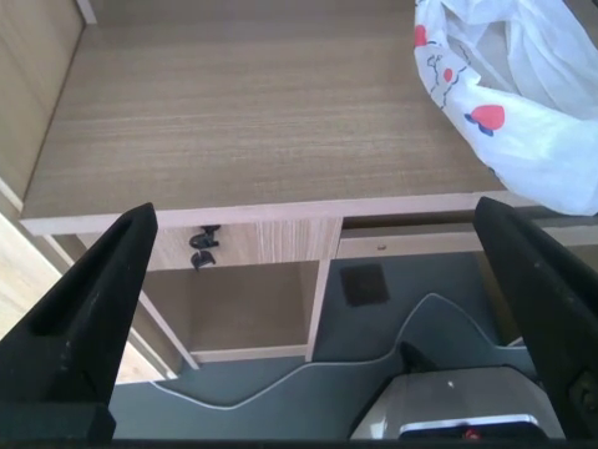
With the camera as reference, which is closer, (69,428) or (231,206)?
(69,428)

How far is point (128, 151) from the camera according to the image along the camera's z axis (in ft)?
1.39

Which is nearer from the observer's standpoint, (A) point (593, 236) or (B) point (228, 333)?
(A) point (593, 236)

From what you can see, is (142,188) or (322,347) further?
(322,347)

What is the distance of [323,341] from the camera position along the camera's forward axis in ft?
3.41

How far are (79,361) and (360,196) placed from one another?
344mm

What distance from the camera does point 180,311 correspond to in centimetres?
83.8

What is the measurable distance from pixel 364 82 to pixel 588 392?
463mm

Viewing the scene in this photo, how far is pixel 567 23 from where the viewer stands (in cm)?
51.1

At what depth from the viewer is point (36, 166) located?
1.339 feet

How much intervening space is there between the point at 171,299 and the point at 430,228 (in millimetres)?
505

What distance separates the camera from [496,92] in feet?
1.11

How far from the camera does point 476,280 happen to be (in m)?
1.15

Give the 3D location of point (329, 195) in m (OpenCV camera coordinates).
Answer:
(0.030, -0.027, 0.401)

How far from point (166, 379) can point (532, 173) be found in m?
0.91

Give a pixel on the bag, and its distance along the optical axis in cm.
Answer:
(525, 101), 34.1 cm

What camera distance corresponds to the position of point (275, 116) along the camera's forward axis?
1.511ft

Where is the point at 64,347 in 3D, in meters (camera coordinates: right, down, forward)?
(-0.045, 0.024, 0.075)
